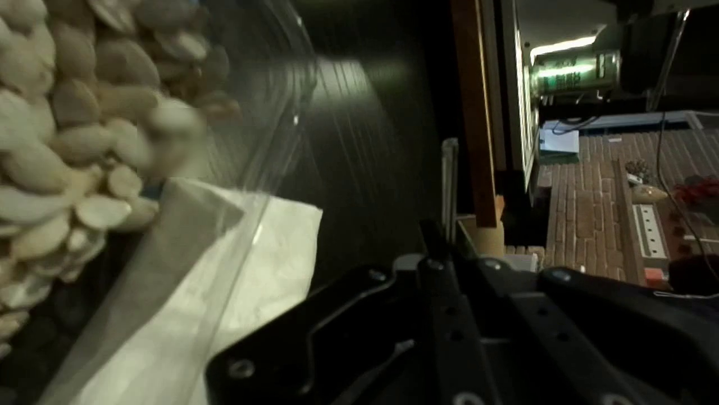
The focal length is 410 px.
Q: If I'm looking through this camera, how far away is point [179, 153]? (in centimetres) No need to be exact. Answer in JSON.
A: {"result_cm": 16}
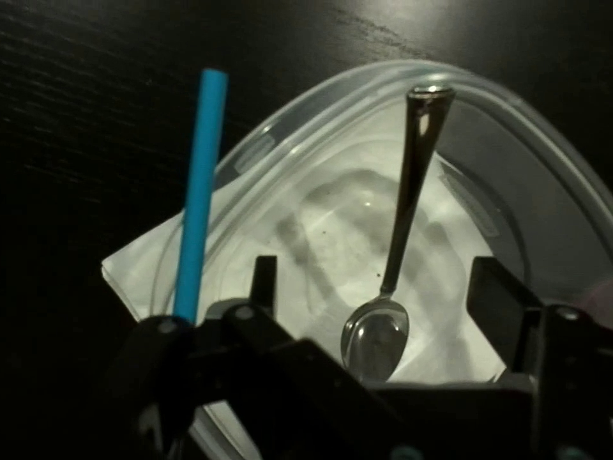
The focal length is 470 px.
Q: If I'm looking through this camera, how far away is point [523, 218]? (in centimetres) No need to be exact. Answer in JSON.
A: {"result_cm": 25}
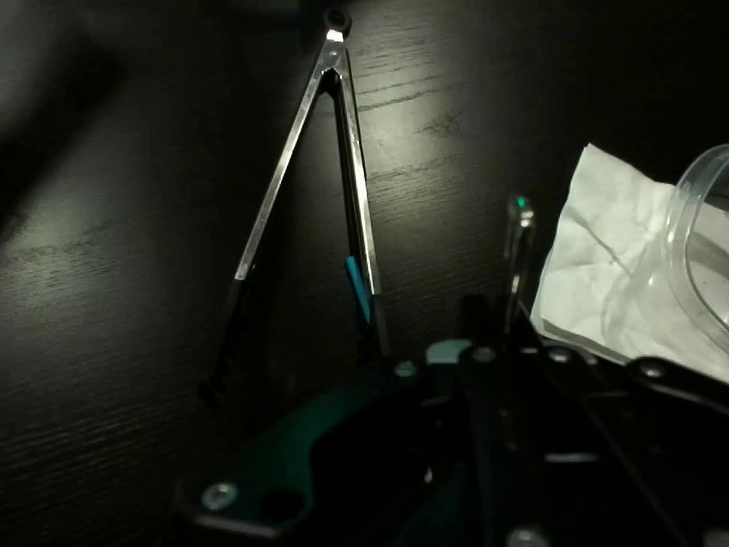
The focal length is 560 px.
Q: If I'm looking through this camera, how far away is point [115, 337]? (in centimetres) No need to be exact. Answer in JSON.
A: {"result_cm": 37}
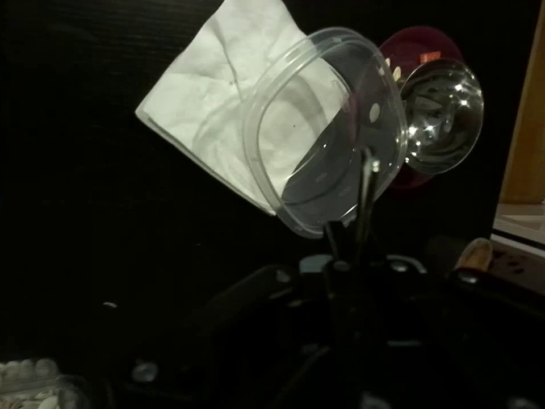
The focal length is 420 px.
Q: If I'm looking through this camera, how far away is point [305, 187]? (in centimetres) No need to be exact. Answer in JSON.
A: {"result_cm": 44}
